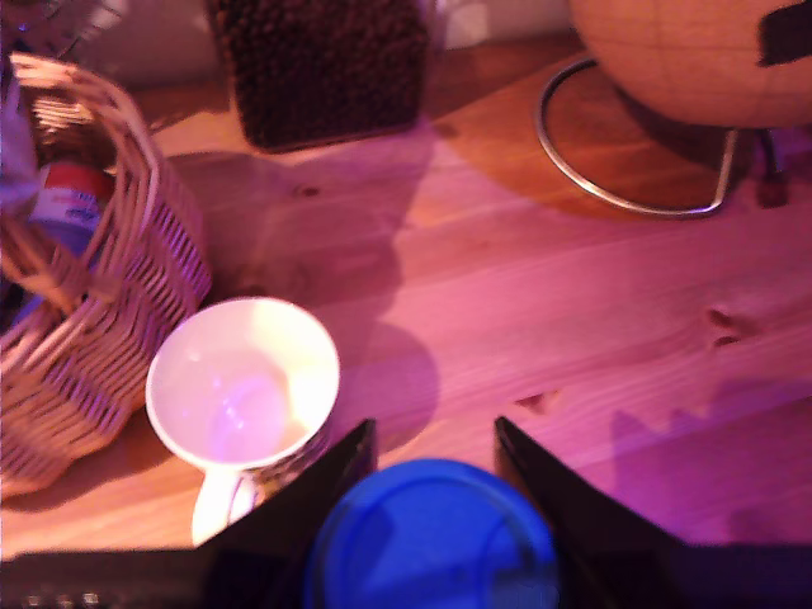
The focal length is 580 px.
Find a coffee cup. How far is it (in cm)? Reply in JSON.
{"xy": [244, 377], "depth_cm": 32.2}
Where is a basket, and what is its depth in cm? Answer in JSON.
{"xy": [78, 358], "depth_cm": 23.2}
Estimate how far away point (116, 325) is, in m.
0.241
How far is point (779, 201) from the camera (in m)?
0.444
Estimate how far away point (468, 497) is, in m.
0.084
